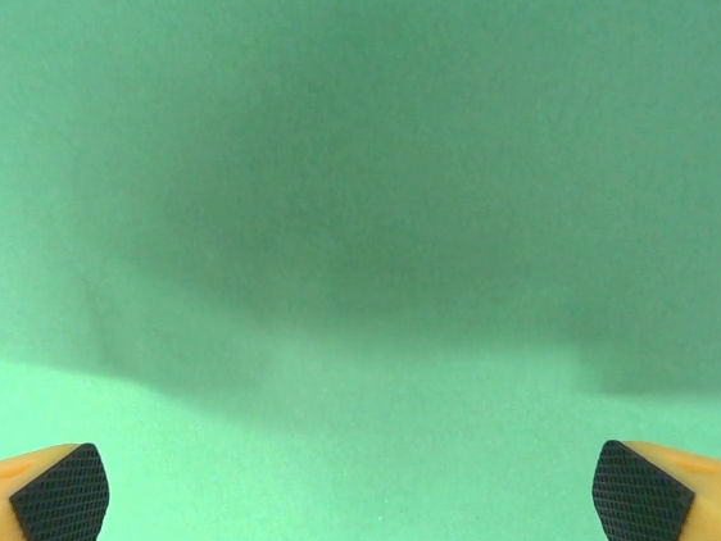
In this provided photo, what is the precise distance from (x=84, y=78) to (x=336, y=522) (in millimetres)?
113

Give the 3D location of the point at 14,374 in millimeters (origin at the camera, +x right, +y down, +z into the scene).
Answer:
(-78, 24, 109)

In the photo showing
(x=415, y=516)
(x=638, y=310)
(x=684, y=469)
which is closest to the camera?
(x=684, y=469)

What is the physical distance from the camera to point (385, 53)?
0.274 ft

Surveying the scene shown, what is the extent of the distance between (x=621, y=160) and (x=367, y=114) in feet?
0.149

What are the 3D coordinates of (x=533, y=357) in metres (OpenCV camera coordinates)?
(0.036, 0.018, 0.106)

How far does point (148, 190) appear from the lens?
9.3 cm

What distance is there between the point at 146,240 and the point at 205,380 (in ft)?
0.110

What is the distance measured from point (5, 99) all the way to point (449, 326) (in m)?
0.093

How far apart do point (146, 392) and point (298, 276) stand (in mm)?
46

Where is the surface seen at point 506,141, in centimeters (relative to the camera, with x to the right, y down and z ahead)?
(2.5, -2.2, 8.9)

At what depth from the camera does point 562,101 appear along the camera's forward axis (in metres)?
0.086

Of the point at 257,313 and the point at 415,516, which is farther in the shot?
the point at 415,516

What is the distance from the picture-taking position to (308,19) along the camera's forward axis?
82 mm

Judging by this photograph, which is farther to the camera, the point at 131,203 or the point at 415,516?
the point at 415,516

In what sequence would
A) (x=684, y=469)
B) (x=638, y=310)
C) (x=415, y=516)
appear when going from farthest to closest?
(x=415, y=516) > (x=638, y=310) > (x=684, y=469)

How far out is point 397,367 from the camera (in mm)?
107

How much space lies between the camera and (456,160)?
0.090m

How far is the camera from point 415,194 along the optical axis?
93 millimetres

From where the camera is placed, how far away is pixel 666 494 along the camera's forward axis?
0.246 ft

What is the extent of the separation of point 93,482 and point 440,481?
0.247ft

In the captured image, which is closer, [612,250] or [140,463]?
[612,250]

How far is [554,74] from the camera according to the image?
0.278 feet
